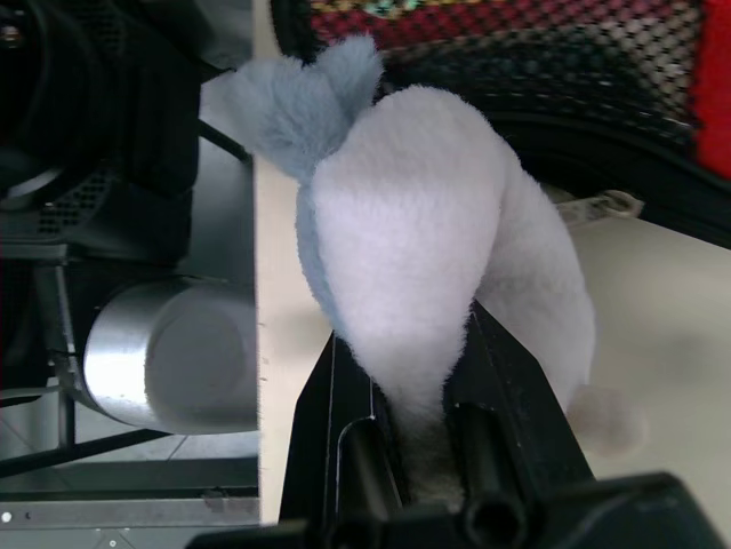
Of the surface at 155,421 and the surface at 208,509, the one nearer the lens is the surface at 155,421.
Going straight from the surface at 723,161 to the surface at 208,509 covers 89 centimeters.
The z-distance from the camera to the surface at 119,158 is 24 centimeters.
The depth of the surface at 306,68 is 7 centimeters.
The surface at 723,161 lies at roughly 11 centimeters from the camera.
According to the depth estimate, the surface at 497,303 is 10 centimeters from the camera.
